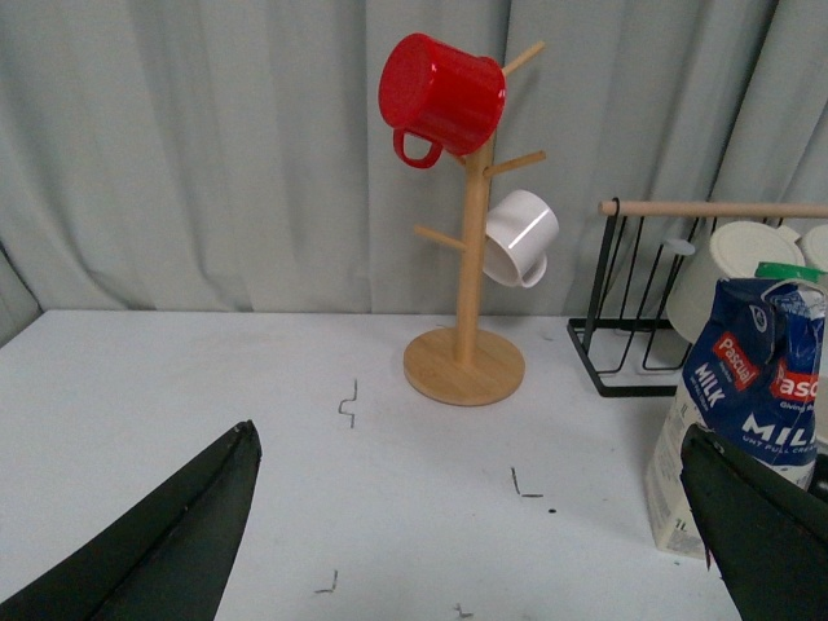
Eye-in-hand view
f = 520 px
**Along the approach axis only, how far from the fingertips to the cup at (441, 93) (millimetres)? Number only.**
294

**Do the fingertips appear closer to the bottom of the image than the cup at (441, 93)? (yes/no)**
yes

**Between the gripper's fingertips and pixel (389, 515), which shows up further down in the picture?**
pixel (389, 515)

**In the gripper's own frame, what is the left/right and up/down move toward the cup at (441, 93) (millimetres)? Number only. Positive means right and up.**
10, 28

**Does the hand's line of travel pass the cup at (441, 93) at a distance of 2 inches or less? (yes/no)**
yes

